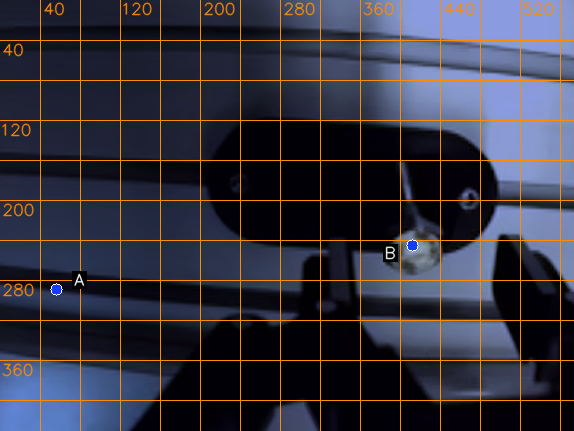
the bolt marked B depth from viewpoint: 17.4 cm
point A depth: 24.6 cm
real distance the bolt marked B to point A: 15.5 cm
